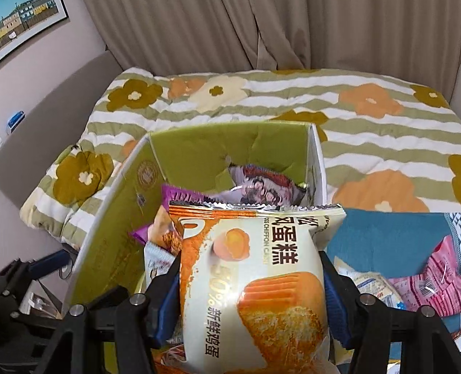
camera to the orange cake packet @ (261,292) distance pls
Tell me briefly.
The depth is 7.8 centimeters.
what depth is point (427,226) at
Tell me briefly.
Depth: 24.3 centimeters.
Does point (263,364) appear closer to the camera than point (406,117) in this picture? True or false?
true
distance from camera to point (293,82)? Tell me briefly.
Approximately 89.9 centimeters.
